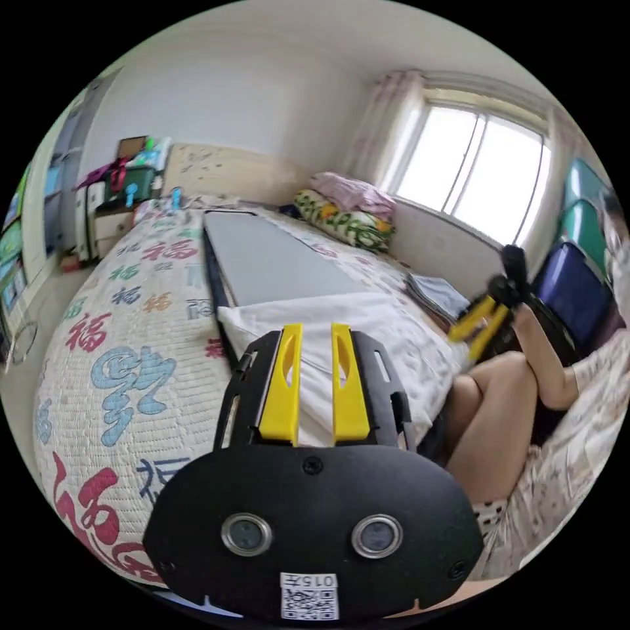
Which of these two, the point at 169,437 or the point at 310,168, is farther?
the point at 310,168

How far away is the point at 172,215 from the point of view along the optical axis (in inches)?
42.98

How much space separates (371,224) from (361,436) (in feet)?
6.648

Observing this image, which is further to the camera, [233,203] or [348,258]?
[233,203]

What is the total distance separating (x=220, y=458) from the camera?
0.045m

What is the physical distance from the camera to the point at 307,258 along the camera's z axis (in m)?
0.922

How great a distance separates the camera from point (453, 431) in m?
0.465

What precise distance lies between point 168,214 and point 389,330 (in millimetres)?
1846

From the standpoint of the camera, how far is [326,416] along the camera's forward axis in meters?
0.282

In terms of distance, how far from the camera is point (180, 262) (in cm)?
57.6

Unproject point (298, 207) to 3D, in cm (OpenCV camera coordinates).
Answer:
(-25.6, -147.7, 211.5)

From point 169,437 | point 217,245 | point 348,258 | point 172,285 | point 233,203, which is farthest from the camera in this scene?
point 233,203

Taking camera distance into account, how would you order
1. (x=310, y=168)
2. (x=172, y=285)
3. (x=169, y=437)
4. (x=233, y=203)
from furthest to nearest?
(x=310, y=168) > (x=233, y=203) > (x=172, y=285) > (x=169, y=437)

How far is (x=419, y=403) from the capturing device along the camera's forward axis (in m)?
0.362

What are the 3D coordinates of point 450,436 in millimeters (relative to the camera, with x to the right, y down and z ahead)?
(462, 399, 472)

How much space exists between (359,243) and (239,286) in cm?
159.2

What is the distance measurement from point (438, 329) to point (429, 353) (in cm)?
39.1

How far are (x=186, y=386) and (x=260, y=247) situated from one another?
2.538ft

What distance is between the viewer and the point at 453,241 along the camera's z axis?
148.3 cm

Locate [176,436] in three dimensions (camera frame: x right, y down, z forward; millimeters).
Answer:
(-222, 178, 203)

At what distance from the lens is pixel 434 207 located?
5.807 ft

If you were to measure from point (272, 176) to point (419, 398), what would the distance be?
2.925 meters

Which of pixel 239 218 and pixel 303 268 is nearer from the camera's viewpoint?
pixel 303 268
